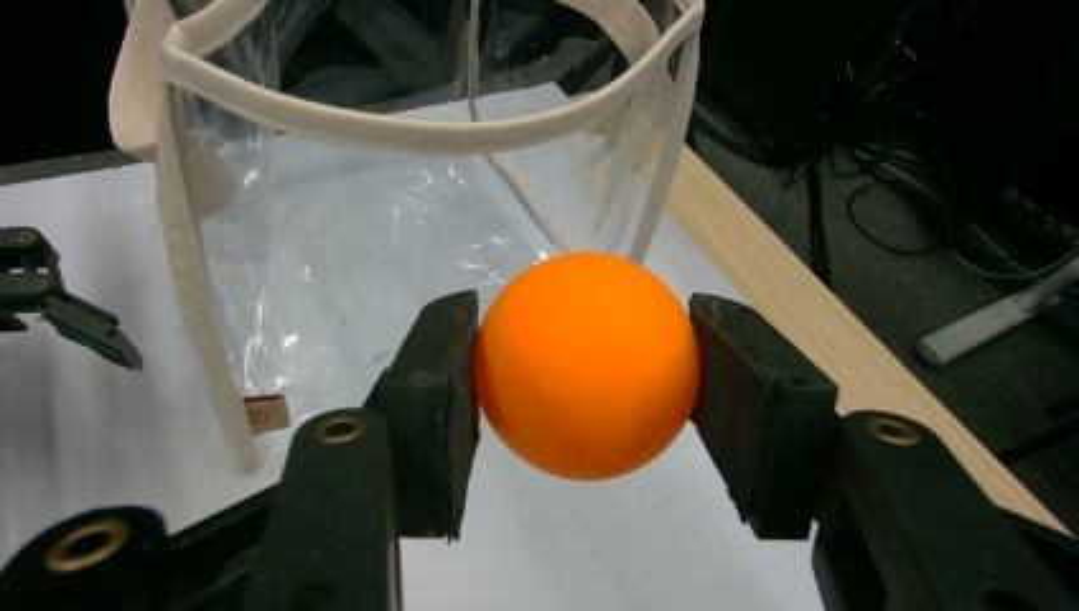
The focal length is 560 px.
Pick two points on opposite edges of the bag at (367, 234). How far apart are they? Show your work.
Actual size ≈ 23.2 cm
Endpoints: (164, 234), (650, 234)
Apparent size = 650 − 164 = 486 px
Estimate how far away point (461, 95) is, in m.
0.438
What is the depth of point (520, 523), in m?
0.296
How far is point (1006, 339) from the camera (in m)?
1.319
